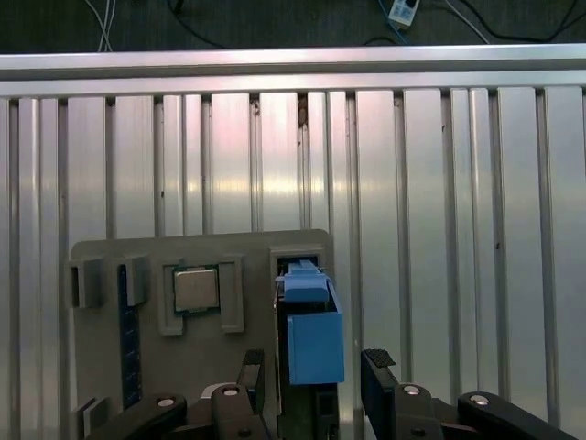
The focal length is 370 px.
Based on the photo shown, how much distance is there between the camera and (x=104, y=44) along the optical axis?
115.6cm

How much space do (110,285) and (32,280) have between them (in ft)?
0.234

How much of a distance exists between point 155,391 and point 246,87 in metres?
0.256

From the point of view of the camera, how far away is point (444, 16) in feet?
3.831

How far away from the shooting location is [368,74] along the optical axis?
302mm

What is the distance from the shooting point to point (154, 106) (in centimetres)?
30.7

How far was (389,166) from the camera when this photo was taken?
0.300 metres

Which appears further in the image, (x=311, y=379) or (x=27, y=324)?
(x=27, y=324)

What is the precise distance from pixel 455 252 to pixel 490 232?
34mm

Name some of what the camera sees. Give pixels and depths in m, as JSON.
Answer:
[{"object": "square processor chip", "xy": [196, 290], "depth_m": 0.278}, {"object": "holder tray", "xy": [100, 347], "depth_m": 0.285}, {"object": "disk", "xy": [310, 344], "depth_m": 0.136}]

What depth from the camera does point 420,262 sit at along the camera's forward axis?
298mm

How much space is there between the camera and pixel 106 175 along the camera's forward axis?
300mm

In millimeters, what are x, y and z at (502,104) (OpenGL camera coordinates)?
(178, 101, -302)

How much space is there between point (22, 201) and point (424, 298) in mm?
341

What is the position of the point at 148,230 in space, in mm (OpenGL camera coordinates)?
(-117, -5, -297)

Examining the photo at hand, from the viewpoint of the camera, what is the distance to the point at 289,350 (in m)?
0.136

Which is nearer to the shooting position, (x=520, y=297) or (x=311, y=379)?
(x=311, y=379)
